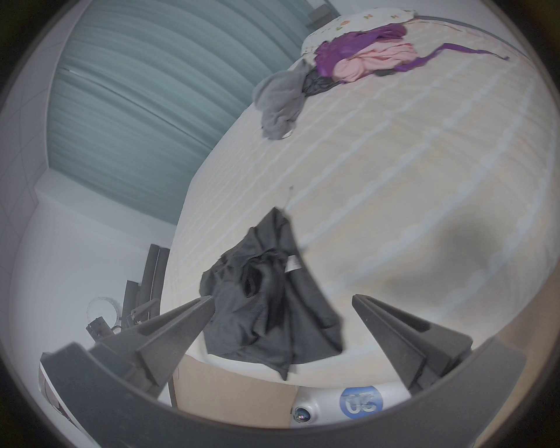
If you stretched a string from point [299, 98] straight to point [256, 101], how long would it be?
A) 12.8 centimeters
B) 6.0 centimeters
C) 27.4 centimeters
D) 2.8 centimeters
Answer: A)
Which is farther away in this picture, point [351, 181] or point [410, 258]?
A) point [410, 258]
B) point [351, 181]
Answer: B)
How far from point [362, 167] is point [351, 181]?
A) 3.8 centimeters
B) 2.6 centimeters
Answer: B)
Compare the depth of point [310, 169] and point [362, 167]; which is closer to the camera?
A) point [310, 169]
B) point [362, 167]
Answer: B)
